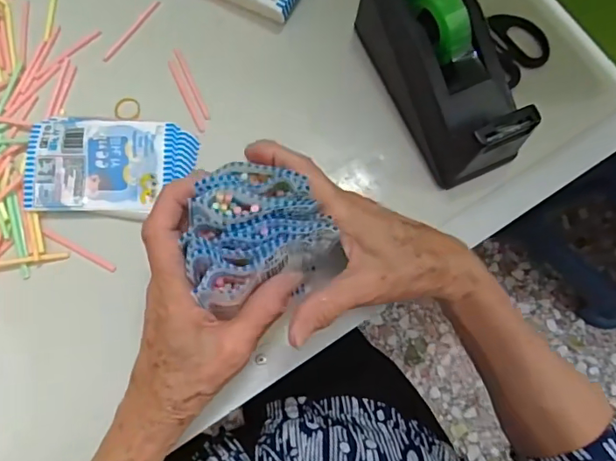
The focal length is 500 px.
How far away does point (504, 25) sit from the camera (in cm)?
39.8

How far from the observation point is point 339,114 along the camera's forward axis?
380 millimetres

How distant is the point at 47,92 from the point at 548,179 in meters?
0.386

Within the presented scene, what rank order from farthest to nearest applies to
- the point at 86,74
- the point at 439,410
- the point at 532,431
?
the point at 439,410 > the point at 86,74 > the point at 532,431

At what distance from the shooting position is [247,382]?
340 millimetres

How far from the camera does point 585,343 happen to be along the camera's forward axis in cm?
99.7

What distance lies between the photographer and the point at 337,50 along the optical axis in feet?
1.287

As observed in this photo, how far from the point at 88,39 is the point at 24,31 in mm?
53

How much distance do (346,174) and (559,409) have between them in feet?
0.672

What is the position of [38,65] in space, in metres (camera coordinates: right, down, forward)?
(-0.213, -0.130, 0.383)

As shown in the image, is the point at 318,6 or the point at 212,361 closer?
the point at 212,361

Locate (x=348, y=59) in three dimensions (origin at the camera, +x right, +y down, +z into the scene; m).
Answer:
(0.031, -0.133, 0.390)

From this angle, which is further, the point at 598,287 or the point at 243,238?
the point at 598,287

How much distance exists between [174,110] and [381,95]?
0.518ft

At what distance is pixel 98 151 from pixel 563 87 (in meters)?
0.350

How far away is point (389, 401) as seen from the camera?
0.489 metres

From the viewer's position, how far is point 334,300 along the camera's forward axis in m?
0.280

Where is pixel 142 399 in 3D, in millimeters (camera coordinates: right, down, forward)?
(-93, 94, 278)

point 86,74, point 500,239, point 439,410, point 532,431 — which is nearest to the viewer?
point 532,431

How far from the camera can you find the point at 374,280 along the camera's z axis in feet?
0.950

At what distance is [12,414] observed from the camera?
32.9 cm

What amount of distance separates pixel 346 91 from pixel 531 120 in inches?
5.23
